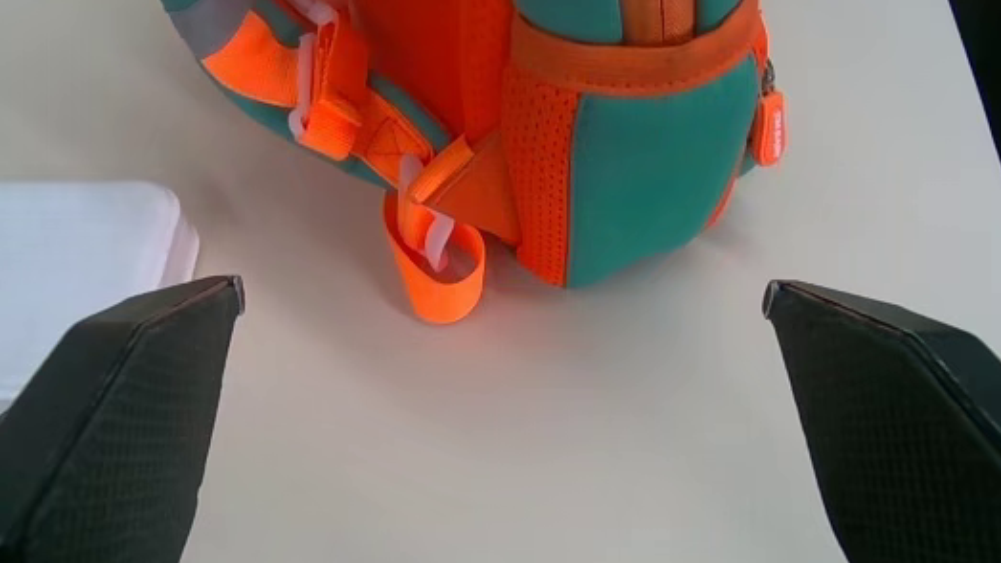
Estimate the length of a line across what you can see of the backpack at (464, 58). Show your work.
Actual size ≈ 15.8 cm
Edges: (196, 58), (770, 58)
Size in the image = 770 - 196 = 574 px
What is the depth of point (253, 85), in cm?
22.5
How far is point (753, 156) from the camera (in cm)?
23.9
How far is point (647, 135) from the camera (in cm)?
18.9
